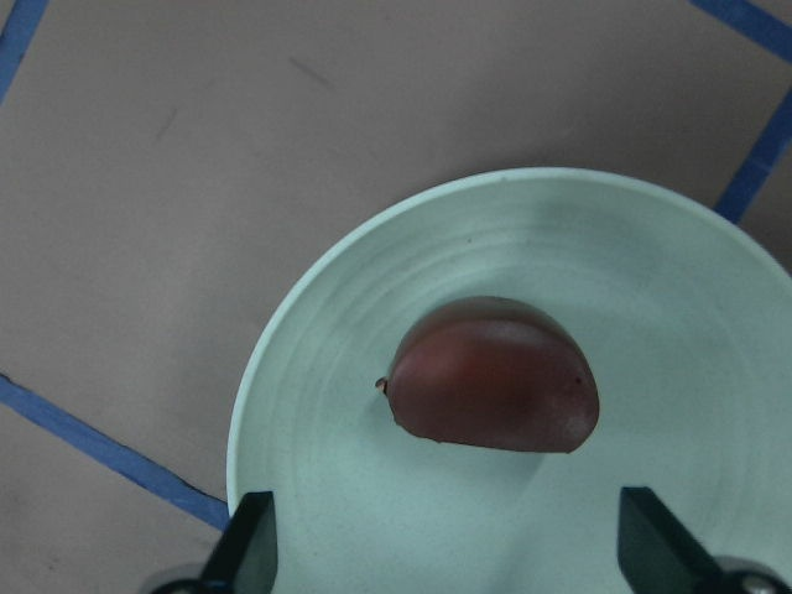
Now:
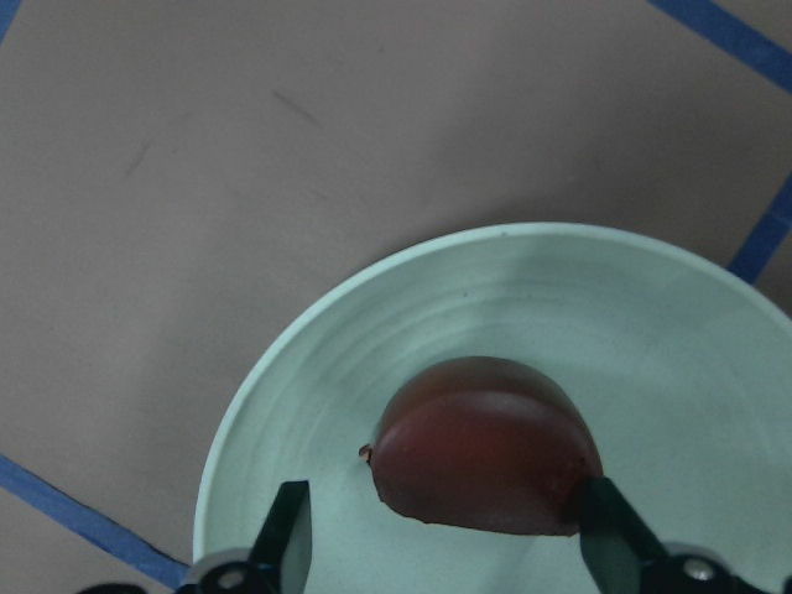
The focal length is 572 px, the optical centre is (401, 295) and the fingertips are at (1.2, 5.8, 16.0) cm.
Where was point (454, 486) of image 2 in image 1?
[463, 406]
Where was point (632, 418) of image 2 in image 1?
[626, 352]
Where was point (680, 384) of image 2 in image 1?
[668, 319]
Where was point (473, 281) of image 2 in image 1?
[477, 227]
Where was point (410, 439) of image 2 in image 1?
[422, 365]
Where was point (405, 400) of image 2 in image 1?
[416, 333]
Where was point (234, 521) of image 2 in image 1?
[262, 454]
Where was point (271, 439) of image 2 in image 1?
[294, 378]
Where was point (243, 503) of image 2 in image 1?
[270, 437]
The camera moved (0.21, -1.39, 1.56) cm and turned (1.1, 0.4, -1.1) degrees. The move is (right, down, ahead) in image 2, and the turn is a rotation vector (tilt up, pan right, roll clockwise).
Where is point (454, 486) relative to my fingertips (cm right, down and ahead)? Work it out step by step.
In image 1: (463, 406)
Lens distortion: small
Without the rotation = (463, 406) rotated by (-1.1, -0.4, 1.1) degrees = (457, 418)
Shift in y = 418 - 486 = -68 px
Pixels from centre = 418 - 295 = 123 px
Depth = (focal length * move down - pixels from centre * move ahead) / shift = (572 * (-1.39) - 123 * 1.56) / (-68) = (-795.08 - 191.88) / (-68) = -986.96 / (-68) = 14.5 cm
Right of the camera = (x - centre x) * depth / focal length = (454 - 401) * 14.5 / 572 = 1.3 cm
Down from the camera = (y - centre y) * depth / focal length = (486 - 295) * 14.5 / 572 = 4.8 cm
Offset = (right, down, depth) - fingertips = (1.3, 4.8, 14.5) - (1.2, 5.8, 16.0) = (0.1, -1.0, -1.5) cm
Would the fingertips close on that exact spot? maybe
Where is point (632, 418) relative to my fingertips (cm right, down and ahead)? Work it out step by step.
In image 1: (626, 352)
Lens distortion: small
Without the rotation = (626, 352) rotated by (-1.1, -0.4, 1.1) degrees = (621, 367)
Shift in y = 367 - 418 = -51 px
Pixels from centre = 367 - 295 = 72 px
Depth = (focal length * move down - pixels from centre * move ahead) / shift = (572 * (-1.39) - 72 * 1.56) / (-51) = (-795.08 - 112.32) / (-51) = -907.4 / (-51) = 17.8 cm
Right of the camera = (x - centre x) * depth / focal length = (632 - 401) * 17.8 / 572 = 7.2 cm
Down from the camera = (y - centre y) * depth / focal length = (418 - 295) * 17.8 / 572 = 3.8 cm
Offset = (right, down, depth) - fingertips = (7.2, 3.8, 17.8) - (1.2, 5.8, 16.0) = (6.0, -2.0, 1.8) cm
Would the fingertips close on that exact spot? no
